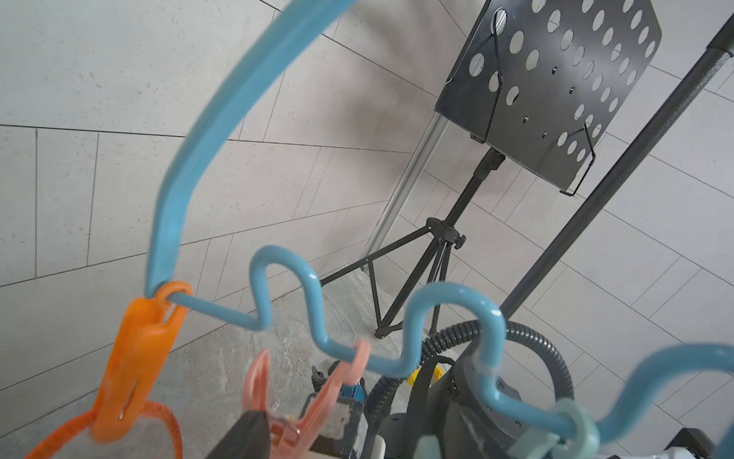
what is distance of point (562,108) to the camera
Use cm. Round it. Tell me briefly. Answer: 49 cm, roughly.
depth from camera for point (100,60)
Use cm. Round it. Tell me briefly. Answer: Looks like 23 cm.
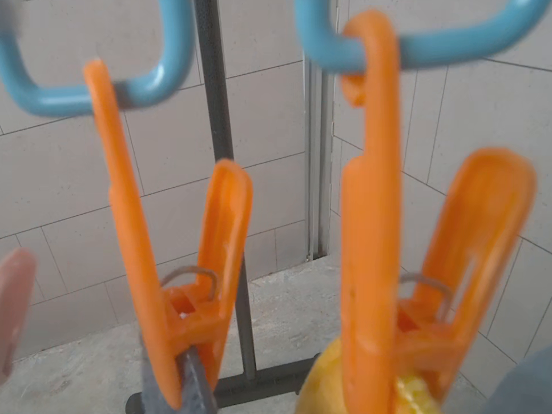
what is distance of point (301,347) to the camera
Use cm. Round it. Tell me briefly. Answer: 55 cm, roughly.
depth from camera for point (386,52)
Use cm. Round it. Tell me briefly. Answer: Looks like 6 cm.
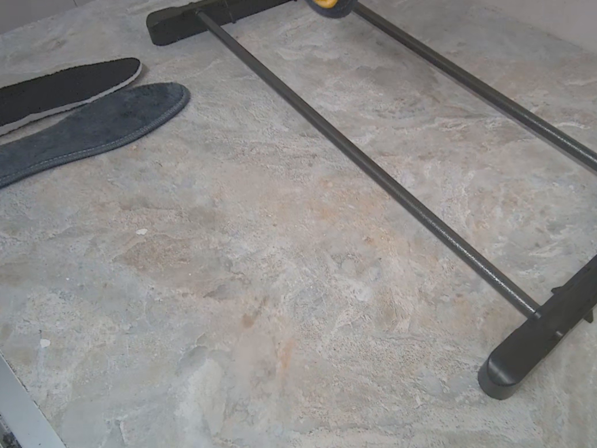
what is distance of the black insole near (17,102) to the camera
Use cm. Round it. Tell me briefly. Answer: 52 cm, roughly.
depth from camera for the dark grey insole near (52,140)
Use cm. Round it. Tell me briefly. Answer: Looks like 48 cm.
